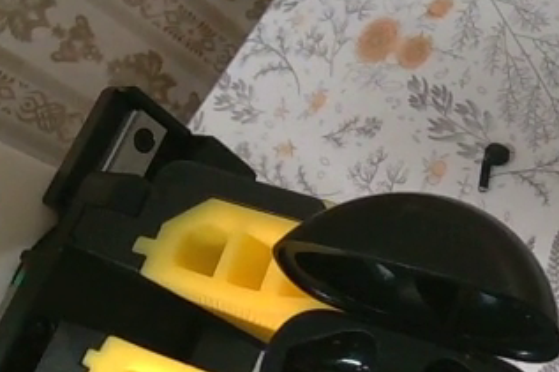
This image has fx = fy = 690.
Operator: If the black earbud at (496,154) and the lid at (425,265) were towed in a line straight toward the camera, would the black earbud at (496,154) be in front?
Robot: no
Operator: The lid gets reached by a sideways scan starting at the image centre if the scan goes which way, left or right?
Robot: right
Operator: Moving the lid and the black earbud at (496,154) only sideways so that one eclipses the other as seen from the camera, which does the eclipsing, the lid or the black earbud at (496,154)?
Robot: the lid
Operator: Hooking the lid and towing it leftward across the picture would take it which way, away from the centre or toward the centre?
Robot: toward the centre
